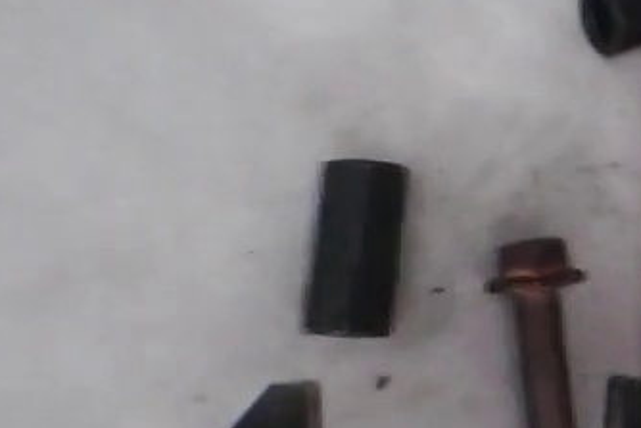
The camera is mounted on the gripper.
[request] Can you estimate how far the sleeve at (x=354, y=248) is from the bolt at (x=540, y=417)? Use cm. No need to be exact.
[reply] 5 cm
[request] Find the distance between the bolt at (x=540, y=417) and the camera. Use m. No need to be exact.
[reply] 0.19 m
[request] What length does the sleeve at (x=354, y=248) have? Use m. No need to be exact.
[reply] 0.04 m
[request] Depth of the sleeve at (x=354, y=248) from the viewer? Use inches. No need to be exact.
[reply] 7 in
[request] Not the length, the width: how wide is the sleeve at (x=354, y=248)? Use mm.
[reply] 17 mm
